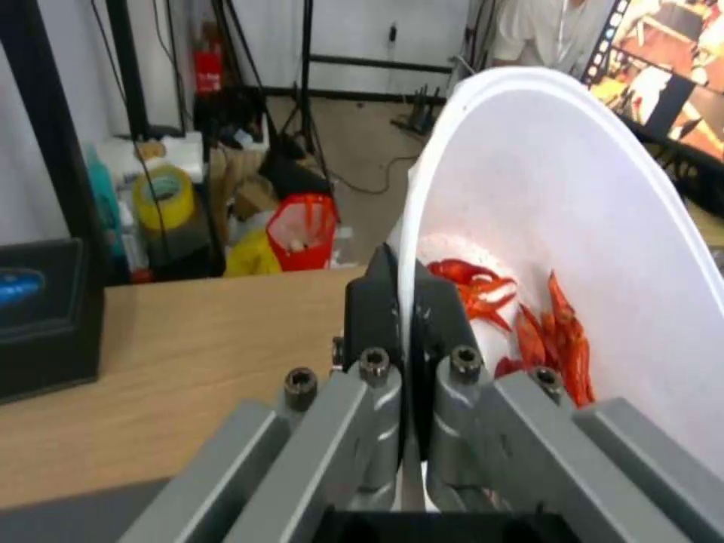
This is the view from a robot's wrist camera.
the black box at (x=45, y=316) depth value = 436 millimetres
the spot at pixel (x=112, y=111) camera range = 1100 millimetres
the spot at pixel (x=560, y=437) observed depth = 71 millimetres
the spot at pixel (x=362, y=89) depth value = 3072 millimetres
true distance the black box at (x=45, y=316) to the spot at pixel (x=358, y=207) = 1880 millimetres
